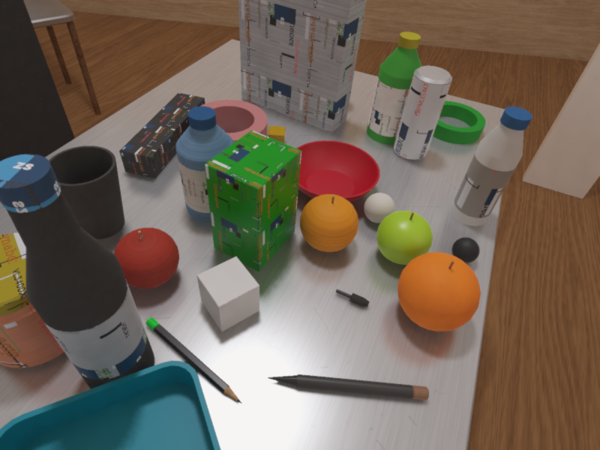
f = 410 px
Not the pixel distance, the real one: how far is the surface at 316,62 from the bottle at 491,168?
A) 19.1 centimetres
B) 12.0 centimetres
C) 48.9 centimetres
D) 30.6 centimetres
D
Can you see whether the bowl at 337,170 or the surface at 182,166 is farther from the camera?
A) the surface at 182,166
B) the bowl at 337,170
B
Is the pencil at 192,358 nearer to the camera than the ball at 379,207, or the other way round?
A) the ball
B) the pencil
B
